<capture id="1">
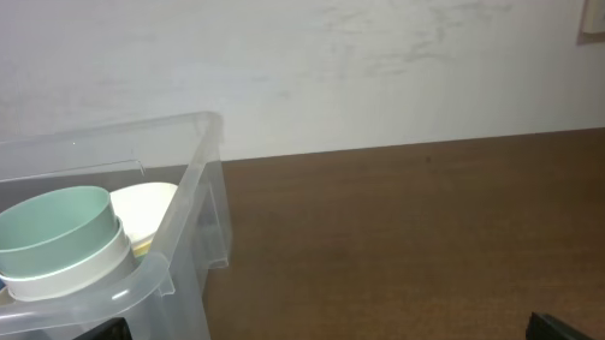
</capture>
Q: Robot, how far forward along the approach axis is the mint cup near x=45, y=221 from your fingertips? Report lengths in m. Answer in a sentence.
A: Counting only the direction the gripper points, the mint cup near x=45, y=221 is ahead of the jaw tips by 0.170 meters.
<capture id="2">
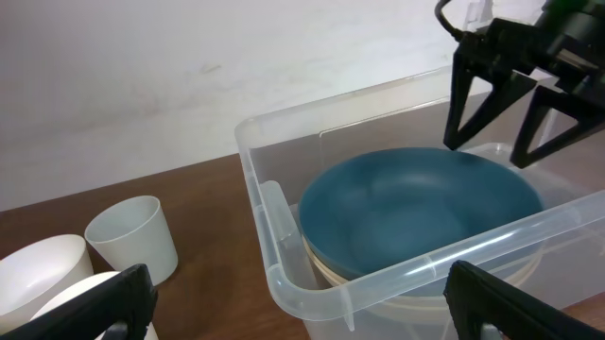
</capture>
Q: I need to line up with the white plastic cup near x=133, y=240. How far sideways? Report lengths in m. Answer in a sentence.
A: The side offset from the fingertips to the white plastic cup near x=133, y=240 works out to 0.166 meters left.
